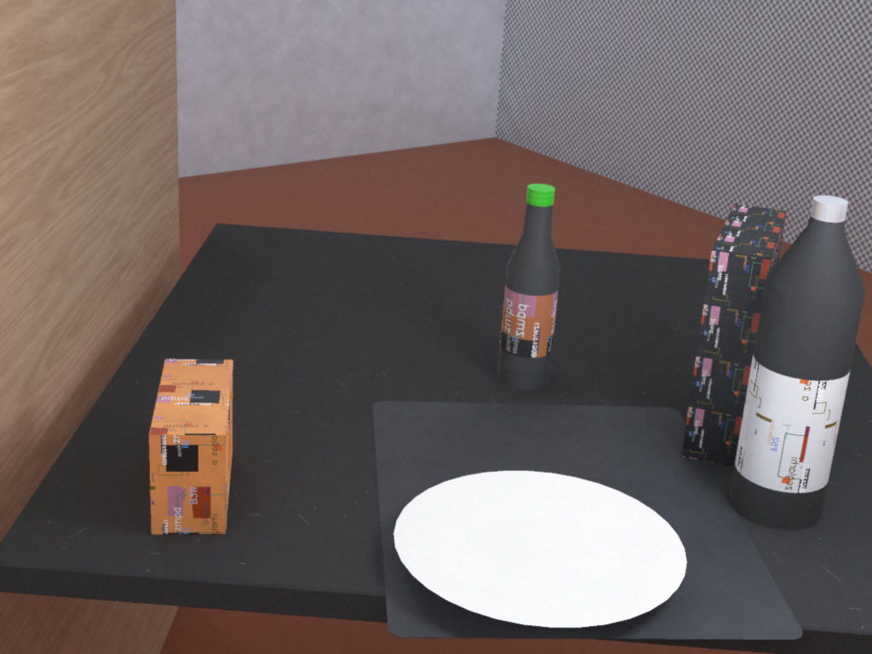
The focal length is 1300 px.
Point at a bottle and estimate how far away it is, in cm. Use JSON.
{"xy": [799, 375], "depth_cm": 117.2}
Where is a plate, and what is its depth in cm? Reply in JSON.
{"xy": [540, 548], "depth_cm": 116.4}
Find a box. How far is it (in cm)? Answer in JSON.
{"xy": [192, 448], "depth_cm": 112.6}
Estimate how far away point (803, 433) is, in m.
1.19
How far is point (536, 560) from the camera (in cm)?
114.5
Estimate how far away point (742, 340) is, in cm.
129.1
